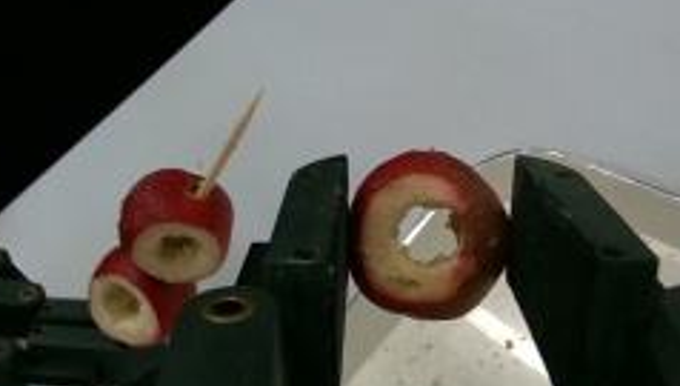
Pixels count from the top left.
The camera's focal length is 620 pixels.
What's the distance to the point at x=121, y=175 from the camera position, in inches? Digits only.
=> 16
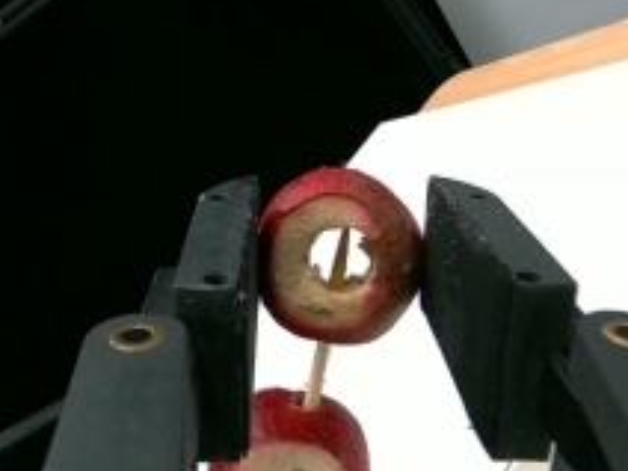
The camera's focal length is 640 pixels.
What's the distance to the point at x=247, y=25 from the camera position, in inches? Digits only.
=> 55
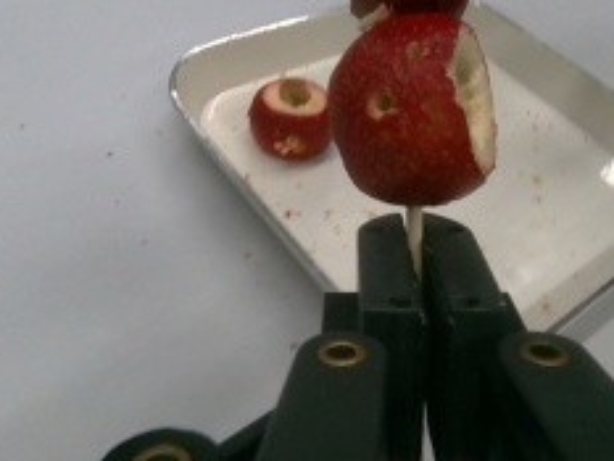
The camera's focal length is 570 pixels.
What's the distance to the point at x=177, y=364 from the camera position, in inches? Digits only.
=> 6
